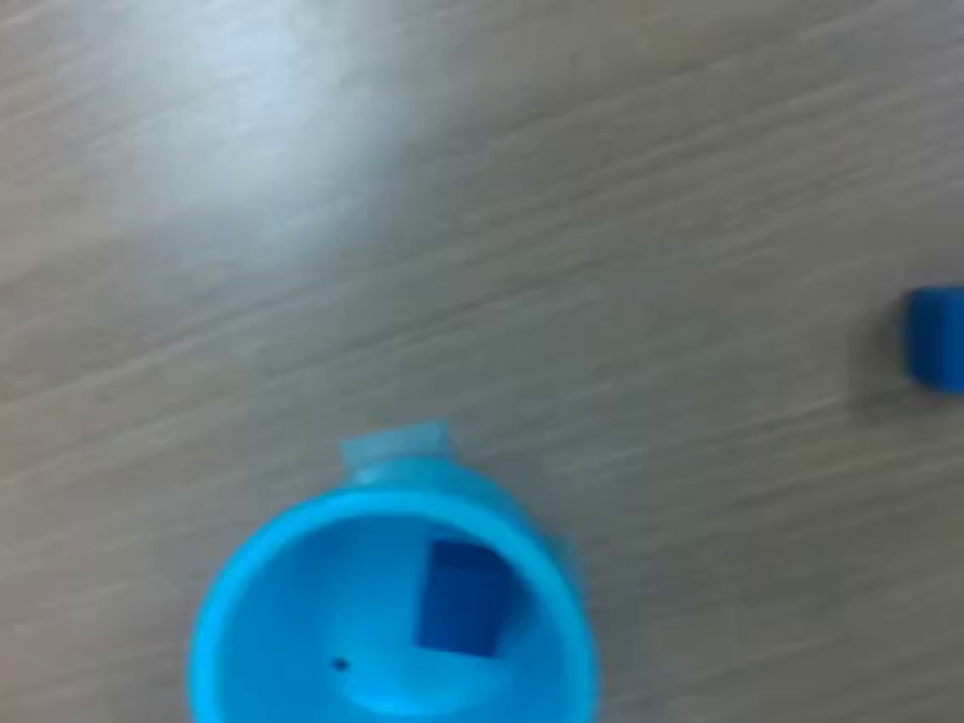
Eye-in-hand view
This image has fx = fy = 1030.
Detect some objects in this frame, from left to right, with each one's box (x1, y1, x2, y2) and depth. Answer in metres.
1. blue cube: [416, 540, 518, 659]; 0.291 m
2. blue cube: [905, 287, 964, 394]; 0.281 m

